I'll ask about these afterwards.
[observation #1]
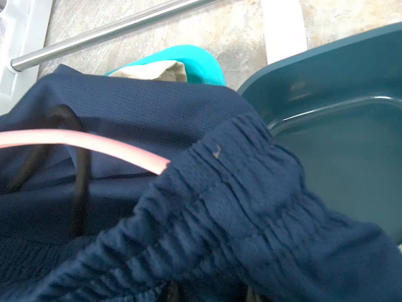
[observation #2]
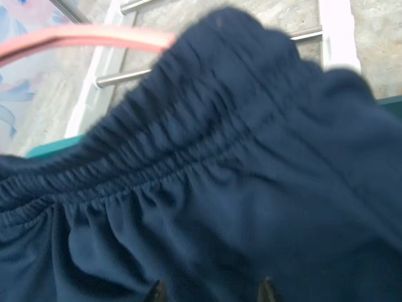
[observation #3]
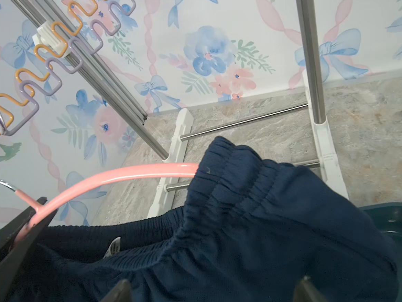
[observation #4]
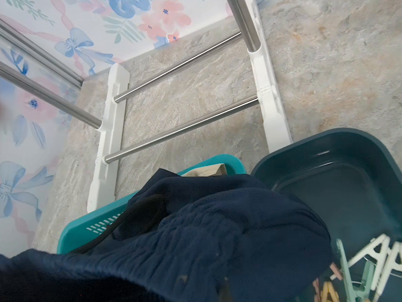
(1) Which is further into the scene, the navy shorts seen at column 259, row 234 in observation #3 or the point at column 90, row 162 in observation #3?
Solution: The point at column 90, row 162 in observation #3.
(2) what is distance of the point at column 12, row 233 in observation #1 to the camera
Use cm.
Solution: 15.4 centimetres.
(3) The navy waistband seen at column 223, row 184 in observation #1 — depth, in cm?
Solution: 7.7 centimetres.
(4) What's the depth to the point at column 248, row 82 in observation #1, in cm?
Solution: 17.6 centimetres.
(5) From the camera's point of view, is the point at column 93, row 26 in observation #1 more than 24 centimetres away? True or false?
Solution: True.
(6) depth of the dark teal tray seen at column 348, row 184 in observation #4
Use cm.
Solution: 29.8 centimetres.
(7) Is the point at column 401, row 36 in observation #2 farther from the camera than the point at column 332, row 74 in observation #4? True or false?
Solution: False.
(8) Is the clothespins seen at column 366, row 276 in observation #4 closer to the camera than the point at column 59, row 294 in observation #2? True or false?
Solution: False.
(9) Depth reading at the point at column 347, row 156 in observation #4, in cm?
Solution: 30.2 centimetres.
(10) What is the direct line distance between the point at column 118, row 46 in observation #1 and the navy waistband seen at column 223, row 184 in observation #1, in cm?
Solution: 32.5 centimetres.
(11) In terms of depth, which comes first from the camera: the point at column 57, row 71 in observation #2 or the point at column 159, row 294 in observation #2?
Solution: The point at column 159, row 294 in observation #2.
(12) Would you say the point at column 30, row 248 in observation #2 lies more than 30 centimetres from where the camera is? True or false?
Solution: False.
